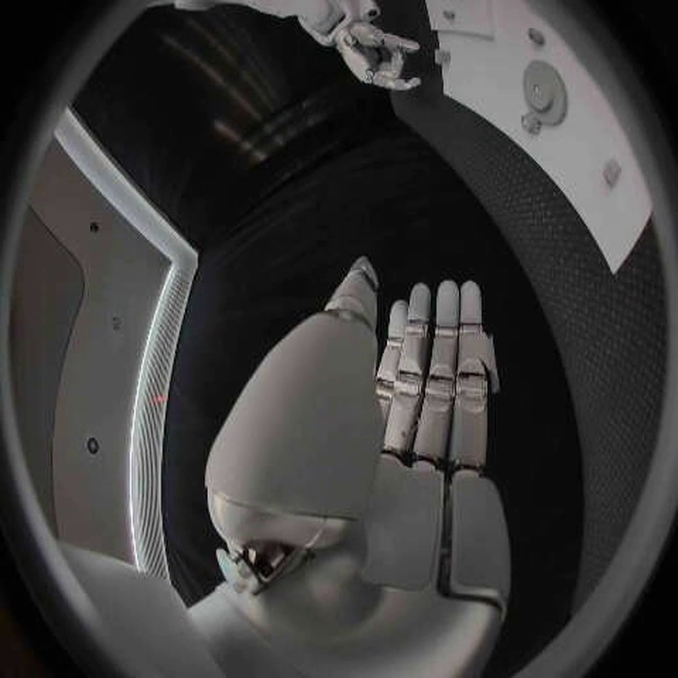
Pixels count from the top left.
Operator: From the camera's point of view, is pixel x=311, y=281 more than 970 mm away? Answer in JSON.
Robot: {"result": false}
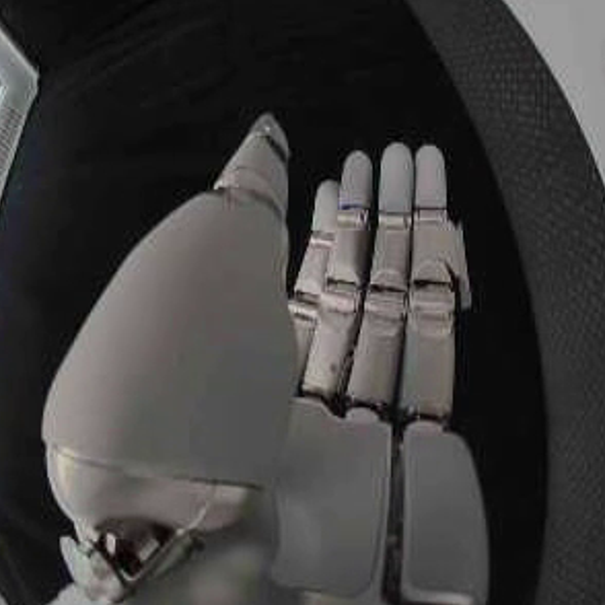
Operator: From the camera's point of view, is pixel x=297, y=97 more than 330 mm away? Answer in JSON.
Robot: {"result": true}
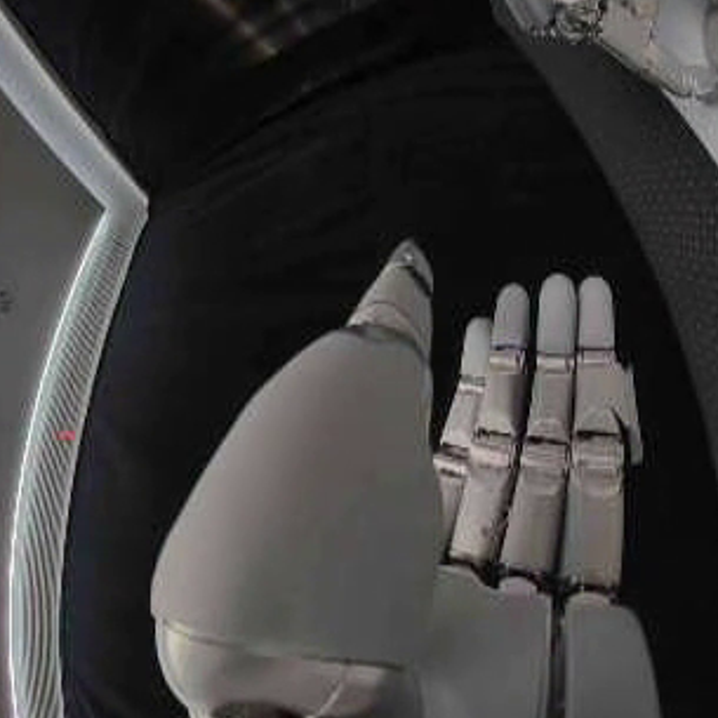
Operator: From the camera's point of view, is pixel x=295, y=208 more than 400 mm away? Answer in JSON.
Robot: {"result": true}
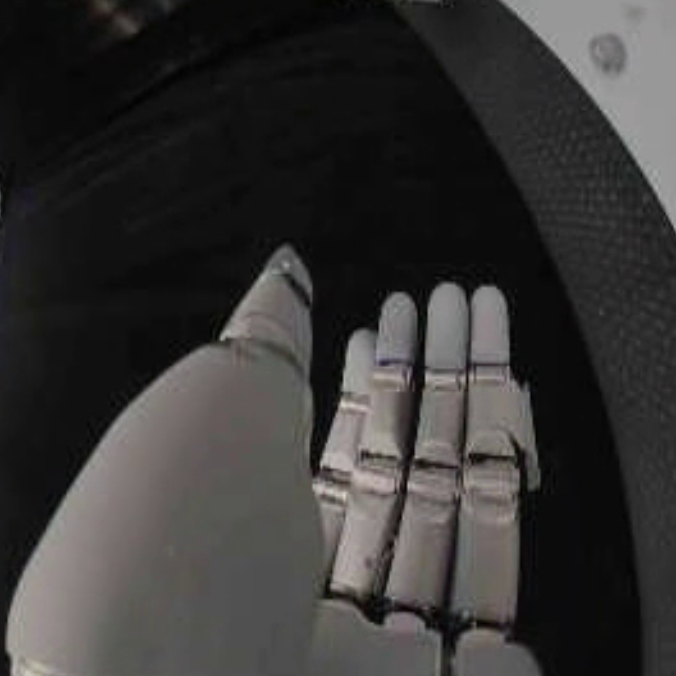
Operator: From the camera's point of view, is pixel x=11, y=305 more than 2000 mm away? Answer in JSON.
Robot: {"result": false}
